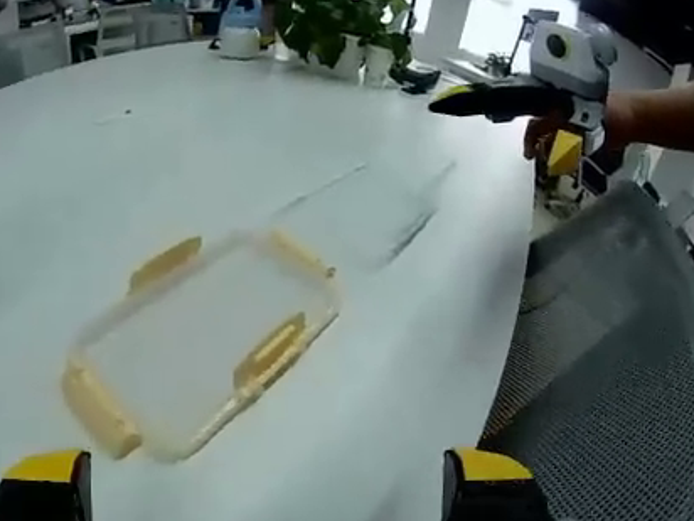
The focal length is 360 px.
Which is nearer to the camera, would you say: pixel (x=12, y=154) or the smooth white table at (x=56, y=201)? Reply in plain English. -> The smooth white table at (x=56, y=201) is in front.
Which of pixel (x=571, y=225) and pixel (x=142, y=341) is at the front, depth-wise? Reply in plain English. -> Pixel (x=142, y=341) is nearer.
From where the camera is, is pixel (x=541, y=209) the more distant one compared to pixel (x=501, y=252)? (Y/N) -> Y
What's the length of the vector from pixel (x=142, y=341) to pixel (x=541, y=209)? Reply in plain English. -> Close to 308.4 cm.
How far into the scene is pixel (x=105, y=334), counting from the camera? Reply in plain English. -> Estimated at 18.8 cm.
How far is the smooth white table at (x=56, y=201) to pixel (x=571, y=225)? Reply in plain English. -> Best guess: 59.8 cm.
